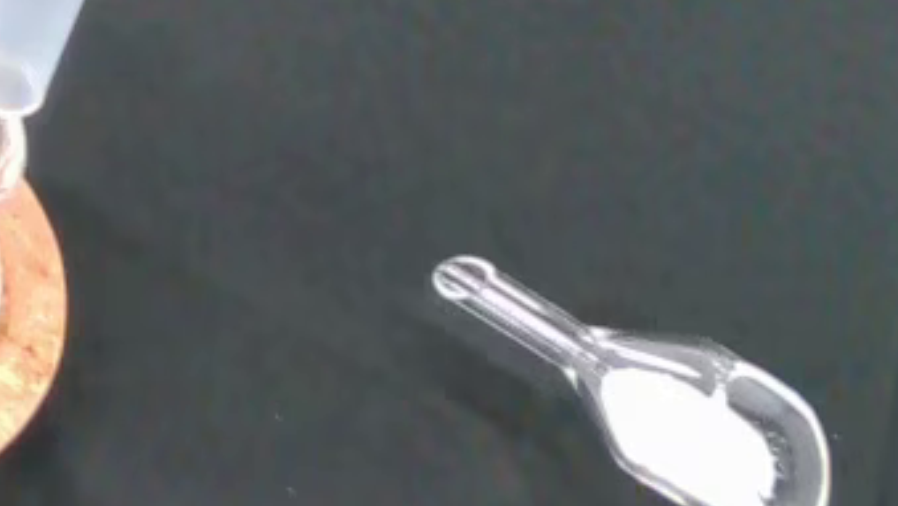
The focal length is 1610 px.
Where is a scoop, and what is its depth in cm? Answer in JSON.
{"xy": [695, 422], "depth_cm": 37.2}
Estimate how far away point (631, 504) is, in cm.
37.1
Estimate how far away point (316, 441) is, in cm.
34.2
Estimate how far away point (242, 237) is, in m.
0.349
